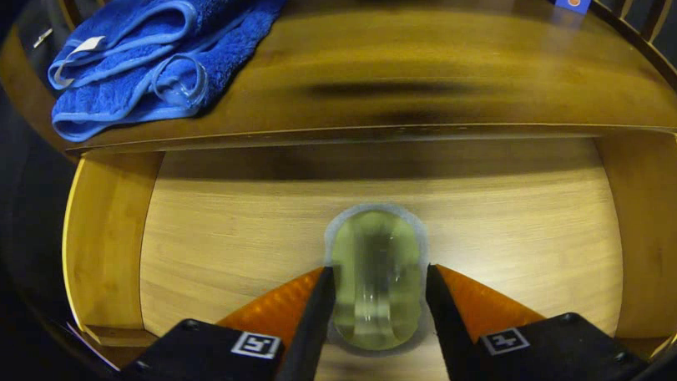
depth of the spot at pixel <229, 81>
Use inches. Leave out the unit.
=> 5.2
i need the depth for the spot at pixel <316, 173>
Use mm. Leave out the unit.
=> 234
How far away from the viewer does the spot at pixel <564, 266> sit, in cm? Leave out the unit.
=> 16.0
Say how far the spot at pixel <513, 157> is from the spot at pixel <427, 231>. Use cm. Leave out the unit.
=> 11.1
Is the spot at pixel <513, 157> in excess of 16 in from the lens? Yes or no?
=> no
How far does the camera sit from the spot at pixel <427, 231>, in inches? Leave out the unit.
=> 7.8
